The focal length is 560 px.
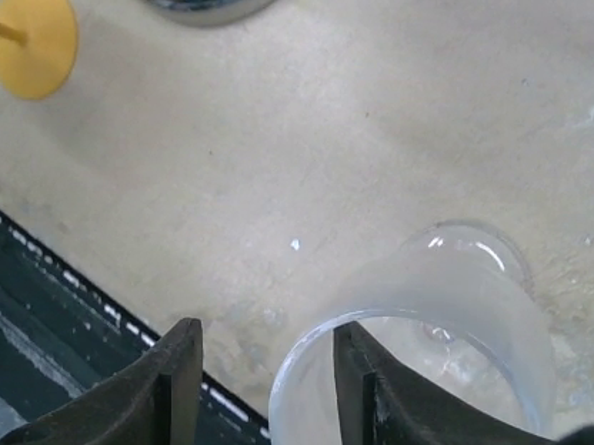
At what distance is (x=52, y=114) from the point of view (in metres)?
0.365

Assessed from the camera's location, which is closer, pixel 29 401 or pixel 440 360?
pixel 440 360

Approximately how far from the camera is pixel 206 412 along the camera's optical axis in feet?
1.075

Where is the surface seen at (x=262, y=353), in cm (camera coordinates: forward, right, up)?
(31.9, -2.0, -7.5)

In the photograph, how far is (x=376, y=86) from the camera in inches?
11.66

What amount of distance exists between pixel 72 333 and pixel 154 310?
0.213 ft

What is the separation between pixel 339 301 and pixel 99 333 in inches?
6.42

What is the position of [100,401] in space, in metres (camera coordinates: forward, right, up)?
(0.087, -0.032, -0.029)

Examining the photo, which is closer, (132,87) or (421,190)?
(421,190)

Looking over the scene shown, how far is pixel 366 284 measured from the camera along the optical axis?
288 mm

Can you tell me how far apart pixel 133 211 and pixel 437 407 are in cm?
29.0

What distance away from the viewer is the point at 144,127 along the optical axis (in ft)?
1.121

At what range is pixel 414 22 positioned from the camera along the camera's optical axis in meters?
0.289

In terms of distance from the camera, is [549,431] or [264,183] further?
[264,183]

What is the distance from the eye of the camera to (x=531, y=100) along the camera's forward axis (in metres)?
0.272

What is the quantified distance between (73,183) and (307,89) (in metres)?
0.166

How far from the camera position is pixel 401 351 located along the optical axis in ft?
0.939

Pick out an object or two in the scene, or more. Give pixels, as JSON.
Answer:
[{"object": "clear stemmed wine glass", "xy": [436, 334]}]
